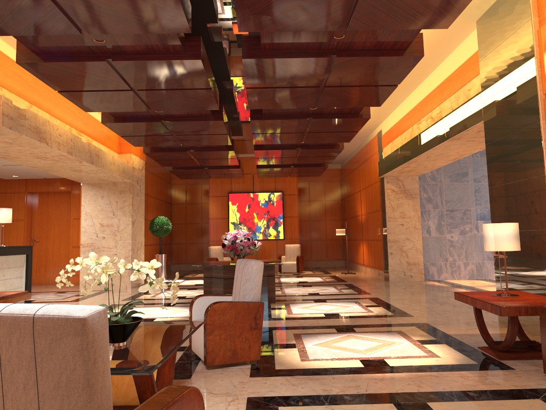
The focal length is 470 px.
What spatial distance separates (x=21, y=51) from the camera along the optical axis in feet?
18.2

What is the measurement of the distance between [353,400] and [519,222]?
352 centimetres

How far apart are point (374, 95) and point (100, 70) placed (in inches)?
153

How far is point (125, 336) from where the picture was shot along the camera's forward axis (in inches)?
122

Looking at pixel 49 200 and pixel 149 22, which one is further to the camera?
pixel 49 200

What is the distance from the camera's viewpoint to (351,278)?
13.3 metres

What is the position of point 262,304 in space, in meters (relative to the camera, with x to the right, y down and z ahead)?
(-0.10, 1.12, 4.50)

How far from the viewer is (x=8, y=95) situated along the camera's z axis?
7112 millimetres

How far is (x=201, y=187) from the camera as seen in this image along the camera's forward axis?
63.4 ft

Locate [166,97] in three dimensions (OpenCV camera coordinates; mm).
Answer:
(-1579, -1306, 7012)

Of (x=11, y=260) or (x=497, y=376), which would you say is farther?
(x=11, y=260)

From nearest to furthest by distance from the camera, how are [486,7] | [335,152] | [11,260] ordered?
[486,7], [11,260], [335,152]

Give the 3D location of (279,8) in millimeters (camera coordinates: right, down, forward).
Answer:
(62, -1642, 4369)

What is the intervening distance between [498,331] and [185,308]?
5.00 metres

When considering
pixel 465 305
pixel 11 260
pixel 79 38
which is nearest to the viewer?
pixel 79 38

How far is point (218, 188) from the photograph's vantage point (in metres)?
17.1

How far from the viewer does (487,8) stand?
251 inches

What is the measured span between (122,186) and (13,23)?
8.10 m

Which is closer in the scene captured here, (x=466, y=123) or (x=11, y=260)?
(x=466, y=123)

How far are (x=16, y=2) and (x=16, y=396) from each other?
12.4 feet

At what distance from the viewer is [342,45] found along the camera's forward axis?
5.49m

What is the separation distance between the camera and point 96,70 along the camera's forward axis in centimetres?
584

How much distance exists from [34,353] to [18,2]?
372cm
